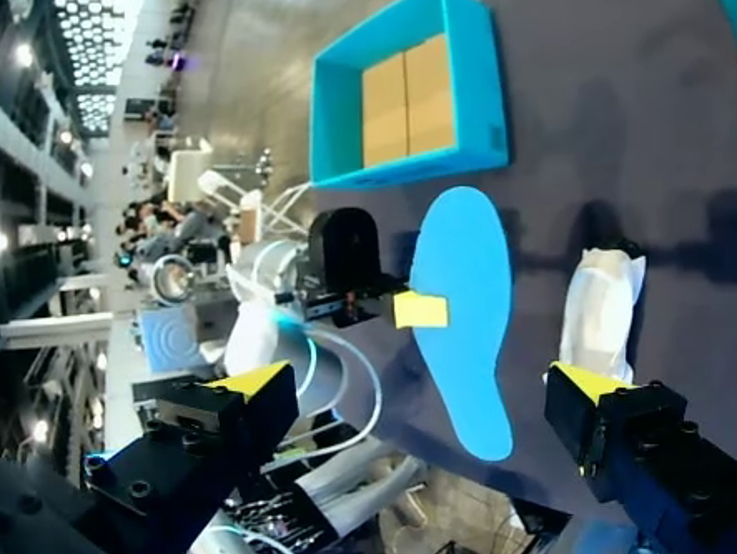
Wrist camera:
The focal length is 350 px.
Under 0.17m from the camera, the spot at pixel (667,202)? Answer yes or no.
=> no
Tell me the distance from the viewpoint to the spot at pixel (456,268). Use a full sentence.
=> The spot at pixel (456,268) is at a depth of 0.248m.
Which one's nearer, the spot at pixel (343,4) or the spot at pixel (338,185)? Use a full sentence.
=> Depth-wise, of the spot at pixel (343,4) and the spot at pixel (338,185), the nearer is the spot at pixel (338,185).
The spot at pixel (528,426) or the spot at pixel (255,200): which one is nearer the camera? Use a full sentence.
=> Comparing the spot at pixel (528,426) with the spot at pixel (255,200), the nearer to the camera is the spot at pixel (528,426).
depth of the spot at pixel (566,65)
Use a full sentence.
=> The distance from the camera to the spot at pixel (566,65) is 0.391m.
